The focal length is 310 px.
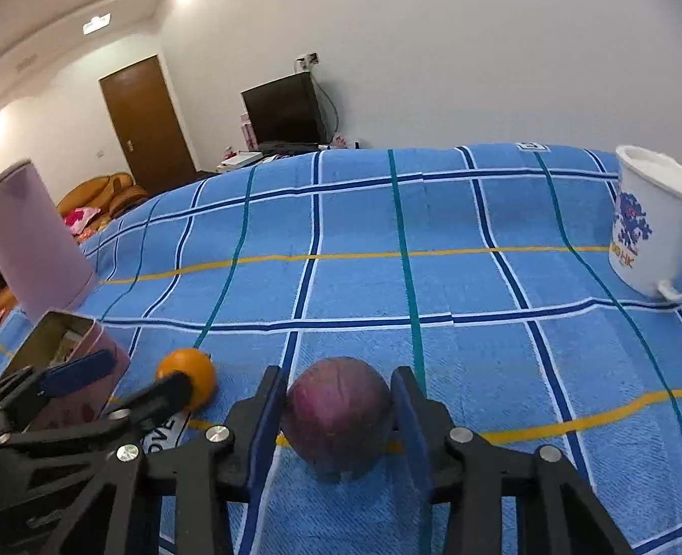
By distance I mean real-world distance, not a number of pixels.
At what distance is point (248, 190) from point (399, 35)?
1260mm

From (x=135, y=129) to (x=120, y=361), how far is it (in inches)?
171.70

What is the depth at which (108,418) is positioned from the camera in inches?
3.39

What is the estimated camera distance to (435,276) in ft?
0.722

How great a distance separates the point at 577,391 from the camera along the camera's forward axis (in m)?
0.120

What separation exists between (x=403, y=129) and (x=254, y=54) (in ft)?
4.388

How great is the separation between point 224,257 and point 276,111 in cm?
181.3

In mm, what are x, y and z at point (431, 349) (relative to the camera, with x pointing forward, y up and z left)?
(168, -40, -51)

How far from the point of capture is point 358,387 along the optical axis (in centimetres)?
9.8

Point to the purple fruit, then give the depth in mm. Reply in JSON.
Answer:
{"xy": [338, 415], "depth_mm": 94}

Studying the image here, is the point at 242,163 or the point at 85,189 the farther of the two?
the point at 85,189

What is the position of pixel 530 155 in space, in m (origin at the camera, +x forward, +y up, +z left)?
(0.250, 0.123, -0.187)

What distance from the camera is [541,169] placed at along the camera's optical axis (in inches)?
9.45

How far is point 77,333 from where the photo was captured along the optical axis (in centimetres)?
23.7

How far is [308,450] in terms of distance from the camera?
97 mm

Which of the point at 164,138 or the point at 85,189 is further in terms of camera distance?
the point at 164,138

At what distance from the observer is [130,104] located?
290.2cm

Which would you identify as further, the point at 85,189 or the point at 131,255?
the point at 85,189
